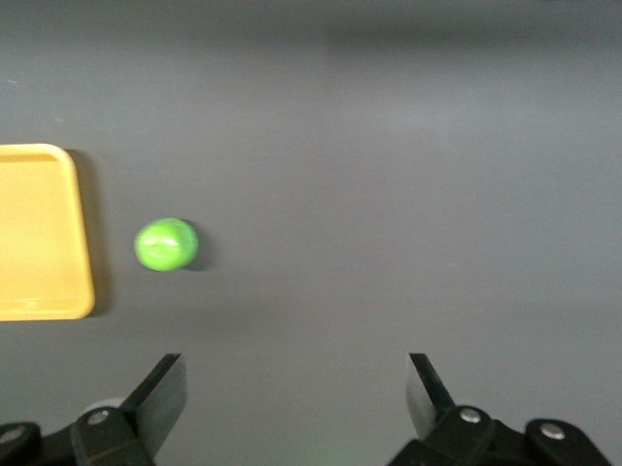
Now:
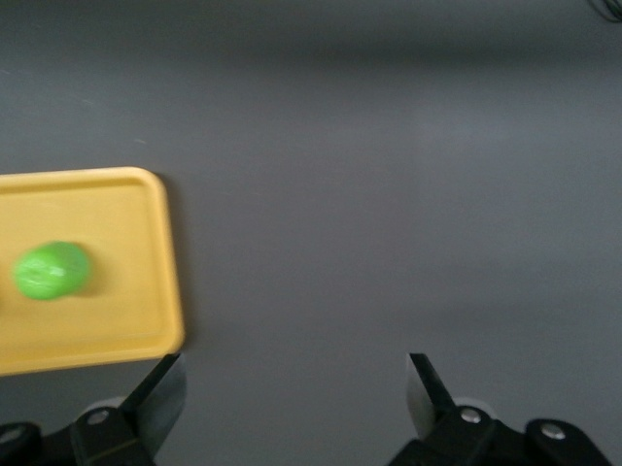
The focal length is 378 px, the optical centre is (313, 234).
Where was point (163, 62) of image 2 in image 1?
[75, 45]
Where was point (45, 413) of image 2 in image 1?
out of view
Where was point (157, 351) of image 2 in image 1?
[66, 314]
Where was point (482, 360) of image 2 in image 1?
[390, 354]
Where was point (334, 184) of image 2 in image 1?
[237, 168]
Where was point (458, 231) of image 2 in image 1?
[365, 221]
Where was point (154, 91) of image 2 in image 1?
[67, 73]
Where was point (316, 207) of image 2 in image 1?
[219, 189]
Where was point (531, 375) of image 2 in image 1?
[443, 374]
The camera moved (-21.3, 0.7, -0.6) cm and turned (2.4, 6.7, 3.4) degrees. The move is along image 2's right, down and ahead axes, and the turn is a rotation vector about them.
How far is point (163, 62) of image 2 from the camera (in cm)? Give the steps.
Match in image 1: (75, 45)
Lens distortion: small
Corrected for the turn = (75, 45) rotated by (-2.4, -6.7, -3.4) degrees = (2, 66)
Shift in x = 2 − 163 = -161 px
Pixels from centre = 2 − 313 = -311 px
Depth = (focal length × move right − pixels from centre × move ahead) / shift = (378 × (-21.3) − (-311) × (-0.6)) / (-161) = (-8051.4 − 186.6) / (-161) = -8238 / (-161) = 51.2 cm
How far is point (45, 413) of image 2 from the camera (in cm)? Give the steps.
Match in image 1: out of view, so can't triangulate
Depth by eye ≈ 55.0 cm
